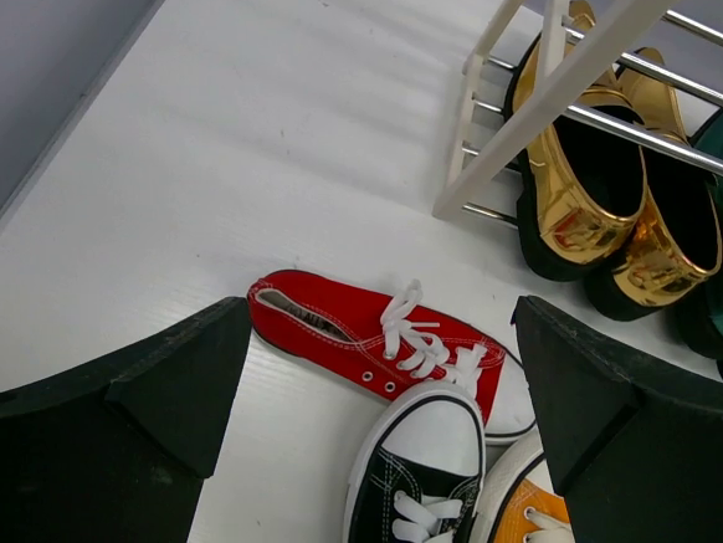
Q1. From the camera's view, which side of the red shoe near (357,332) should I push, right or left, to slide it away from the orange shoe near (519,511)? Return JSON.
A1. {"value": "right"}

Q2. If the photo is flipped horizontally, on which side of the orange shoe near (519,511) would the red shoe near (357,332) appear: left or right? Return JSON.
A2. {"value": "right"}

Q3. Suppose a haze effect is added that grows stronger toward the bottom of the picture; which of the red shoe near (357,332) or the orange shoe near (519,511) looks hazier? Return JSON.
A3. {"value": "the orange shoe"}

